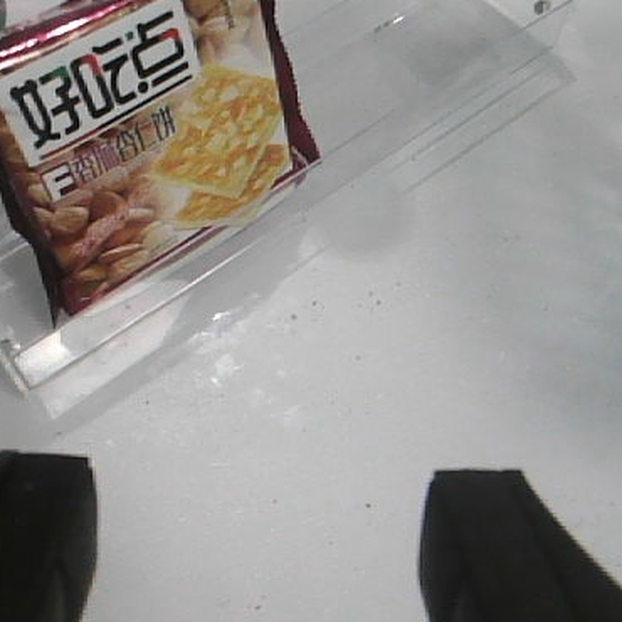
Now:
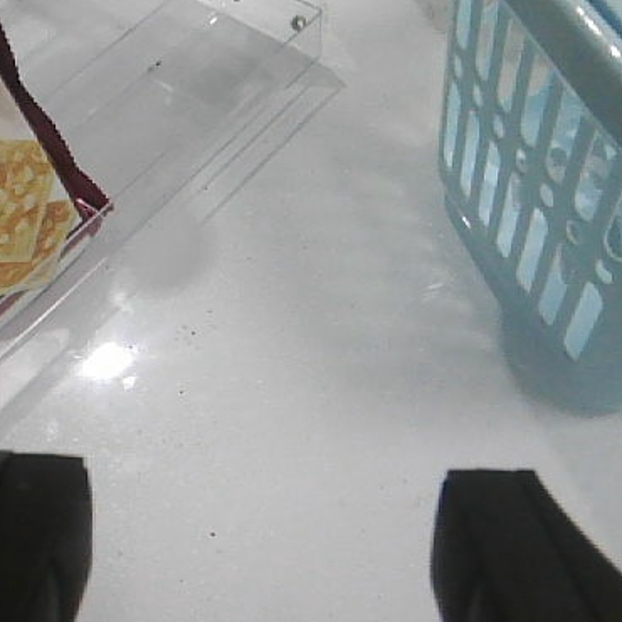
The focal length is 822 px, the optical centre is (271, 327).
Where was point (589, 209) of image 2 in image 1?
out of view
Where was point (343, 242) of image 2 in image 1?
[546, 242]
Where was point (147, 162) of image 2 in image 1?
[358, 121]
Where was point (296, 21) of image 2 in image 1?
[540, 4]
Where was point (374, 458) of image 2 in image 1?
[542, 467]
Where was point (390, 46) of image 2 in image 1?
out of view
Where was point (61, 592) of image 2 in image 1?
on the gripper
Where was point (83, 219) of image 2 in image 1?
[293, 167]
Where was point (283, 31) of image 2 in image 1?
[523, 13]
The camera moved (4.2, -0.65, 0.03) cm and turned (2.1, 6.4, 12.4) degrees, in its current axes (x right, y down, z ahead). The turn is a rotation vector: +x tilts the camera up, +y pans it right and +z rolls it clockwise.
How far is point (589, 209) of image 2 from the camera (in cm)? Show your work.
Match in image 1: out of view, so can't triangulate
Depth by eye: about 28.7 cm
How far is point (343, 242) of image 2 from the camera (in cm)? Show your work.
Match in image 1: (546, 242)
Lens distortion: small
Corrected for the turn = (546, 242) rotated by (-2.1, -6.4, -12.4) degrees = (427, 229)
Disparity in x = 427 - 343 = 84 px
Pixels from centre = 427 - 271 = 156 px
Depth = (focal length * move right - pixels from centre * move ahead) / disparity = (822 * 4.2 - 156 * 0.03) / 84 = (3452.4 - 4.68) / 84 = 3447.72 / 84 = 41.0 cm
